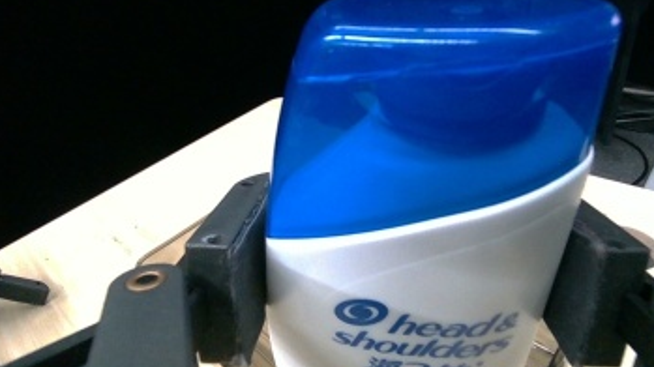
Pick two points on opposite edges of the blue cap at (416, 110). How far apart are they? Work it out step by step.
Physical size ≈ 4.7 cm
Endpoints: (282, 110), (598, 110)
Size in the image = 598 − 282 = 316 px
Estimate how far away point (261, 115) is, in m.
0.64
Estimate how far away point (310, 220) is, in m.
0.07
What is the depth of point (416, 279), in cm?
6.6
